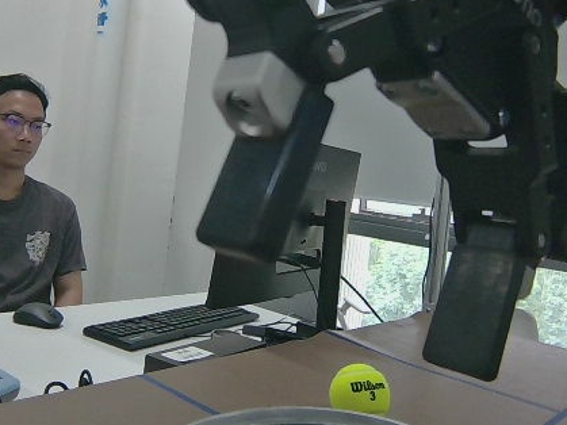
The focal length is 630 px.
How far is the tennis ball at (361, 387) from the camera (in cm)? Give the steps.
Real span ≈ 6.6 cm
Endpoints: (330, 383), (389, 392)
Apparent span = √((389 − 330)² + (392 − 383)²) = 60 px
Depth = focal length × real span / apparent span = 630 × 6.6 / 60 = 69.3 cm
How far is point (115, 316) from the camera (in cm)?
143.9
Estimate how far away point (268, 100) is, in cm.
13.1
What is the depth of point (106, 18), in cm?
249.6
